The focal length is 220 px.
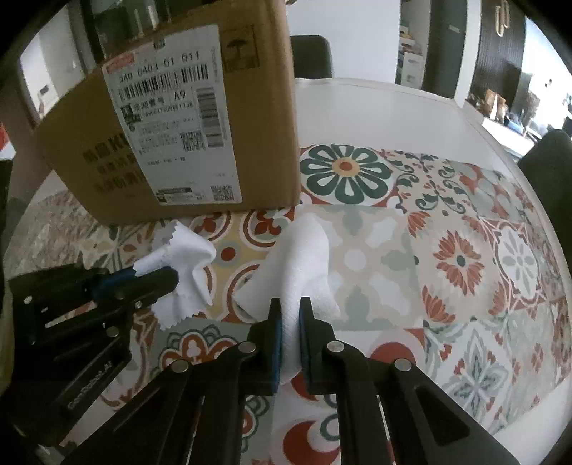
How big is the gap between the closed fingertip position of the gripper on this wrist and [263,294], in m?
0.019

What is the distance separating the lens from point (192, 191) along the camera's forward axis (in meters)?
0.152

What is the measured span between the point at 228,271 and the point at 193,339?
0.177ft

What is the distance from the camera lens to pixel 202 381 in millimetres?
64

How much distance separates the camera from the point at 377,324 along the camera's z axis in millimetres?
122

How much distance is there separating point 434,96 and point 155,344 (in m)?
0.625

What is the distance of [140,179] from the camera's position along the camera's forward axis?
5.35 inches

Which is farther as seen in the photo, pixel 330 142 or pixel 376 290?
pixel 330 142

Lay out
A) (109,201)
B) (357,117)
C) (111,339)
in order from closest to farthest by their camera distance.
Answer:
(111,339) < (109,201) < (357,117)

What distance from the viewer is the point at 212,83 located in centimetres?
8.5

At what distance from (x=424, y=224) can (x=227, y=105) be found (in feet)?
0.546

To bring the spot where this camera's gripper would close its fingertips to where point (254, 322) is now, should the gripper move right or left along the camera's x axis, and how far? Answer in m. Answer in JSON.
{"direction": "left", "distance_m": 0.023}

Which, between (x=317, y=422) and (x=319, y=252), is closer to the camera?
(x=317, y=422)

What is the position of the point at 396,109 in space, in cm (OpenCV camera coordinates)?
(17.3, -22.1, 27.5)

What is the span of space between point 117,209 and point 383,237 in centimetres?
24.0

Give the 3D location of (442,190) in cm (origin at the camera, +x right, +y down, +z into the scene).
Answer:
(15.3, -5.6, 17.6)

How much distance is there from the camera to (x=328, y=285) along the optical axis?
13.6cm

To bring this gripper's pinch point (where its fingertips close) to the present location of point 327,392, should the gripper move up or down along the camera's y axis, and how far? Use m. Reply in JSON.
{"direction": "down", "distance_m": 0.017}

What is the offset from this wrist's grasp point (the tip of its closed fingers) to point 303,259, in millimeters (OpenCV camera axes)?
(7, -28, 0)

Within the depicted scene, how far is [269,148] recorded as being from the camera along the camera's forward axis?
12.4cm

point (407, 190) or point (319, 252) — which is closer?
point (319, 252)

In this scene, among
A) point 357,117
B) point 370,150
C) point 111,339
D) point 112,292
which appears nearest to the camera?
point 111,339

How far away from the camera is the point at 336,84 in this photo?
345mm

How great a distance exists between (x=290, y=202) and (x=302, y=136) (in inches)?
4.69

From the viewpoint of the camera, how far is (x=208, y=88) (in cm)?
8.7

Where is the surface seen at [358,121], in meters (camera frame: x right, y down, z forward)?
(0.091, -0.165, 0.250)

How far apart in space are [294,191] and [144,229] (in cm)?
15.0
